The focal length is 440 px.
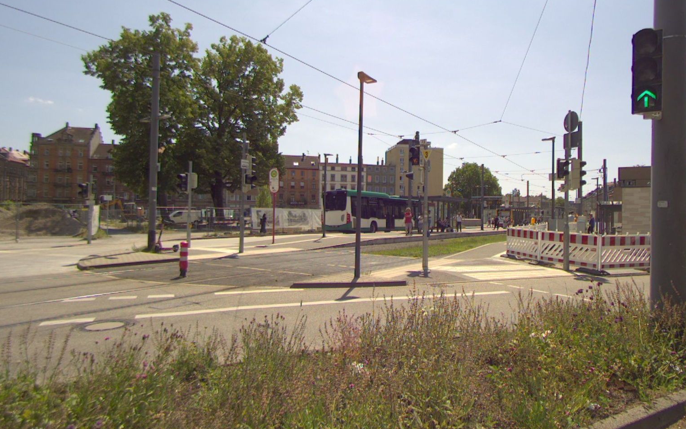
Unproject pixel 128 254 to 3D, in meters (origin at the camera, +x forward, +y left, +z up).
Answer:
(14.27, 6.64, -1.18)

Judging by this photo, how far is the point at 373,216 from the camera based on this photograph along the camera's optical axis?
34026 mm

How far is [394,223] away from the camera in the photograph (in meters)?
36.7

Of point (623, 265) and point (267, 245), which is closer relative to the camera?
point (623, 265)

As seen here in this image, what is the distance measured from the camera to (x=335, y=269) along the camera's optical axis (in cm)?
1081

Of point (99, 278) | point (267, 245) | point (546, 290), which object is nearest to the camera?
point (546, 290)

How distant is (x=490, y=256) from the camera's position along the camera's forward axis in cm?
1533

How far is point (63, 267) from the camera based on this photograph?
12037 mm

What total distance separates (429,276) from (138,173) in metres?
41.6

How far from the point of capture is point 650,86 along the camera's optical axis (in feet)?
13.9

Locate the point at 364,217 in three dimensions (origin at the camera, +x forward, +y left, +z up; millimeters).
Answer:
(33115, -1650, -261)

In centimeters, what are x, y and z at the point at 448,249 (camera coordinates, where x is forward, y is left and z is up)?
(1940, -469, -148)

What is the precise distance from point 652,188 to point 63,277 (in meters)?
11.2

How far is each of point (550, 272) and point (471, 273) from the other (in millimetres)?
2291

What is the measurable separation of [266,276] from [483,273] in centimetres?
545

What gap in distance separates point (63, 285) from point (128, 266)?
10.2ft

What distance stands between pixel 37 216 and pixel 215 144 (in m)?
18.3

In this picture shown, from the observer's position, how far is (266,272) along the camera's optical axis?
446 inches

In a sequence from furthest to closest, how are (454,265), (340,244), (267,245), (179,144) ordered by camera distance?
(179,144) → (340,244) → (267,245) → (454,265)

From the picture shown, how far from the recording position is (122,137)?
47.8 meters

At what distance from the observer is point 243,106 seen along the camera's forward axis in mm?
47394

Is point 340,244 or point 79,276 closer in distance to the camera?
point 79,276

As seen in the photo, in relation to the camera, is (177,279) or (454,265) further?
(454,265)
